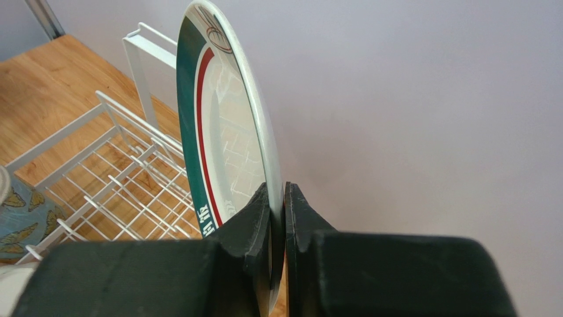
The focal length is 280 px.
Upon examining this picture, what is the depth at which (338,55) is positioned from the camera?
0.831 ft

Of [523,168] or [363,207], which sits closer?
[523,168]

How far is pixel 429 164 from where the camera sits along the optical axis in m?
0.264

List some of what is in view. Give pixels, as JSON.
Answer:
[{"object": "dark-rimmed white plate", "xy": [218, 132]}]

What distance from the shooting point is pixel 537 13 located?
0.159m

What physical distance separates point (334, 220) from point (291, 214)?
363 millimetres

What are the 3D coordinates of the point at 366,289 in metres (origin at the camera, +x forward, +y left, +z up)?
(0.030, -0.010, -0.014)

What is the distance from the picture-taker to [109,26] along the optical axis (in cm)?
50.6

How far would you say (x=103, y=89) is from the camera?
1.897ft

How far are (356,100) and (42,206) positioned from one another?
0.374 m

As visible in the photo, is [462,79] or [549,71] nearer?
[549,71]

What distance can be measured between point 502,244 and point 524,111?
0.147 m

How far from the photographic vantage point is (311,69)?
282mm

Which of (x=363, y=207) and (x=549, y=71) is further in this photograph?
(x=363, y=207)

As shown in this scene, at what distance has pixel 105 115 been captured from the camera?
1.778 ft

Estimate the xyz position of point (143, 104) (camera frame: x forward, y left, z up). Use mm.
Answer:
(360, 172, 68)

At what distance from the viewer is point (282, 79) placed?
31.5 centimetres

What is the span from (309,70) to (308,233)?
0.230m
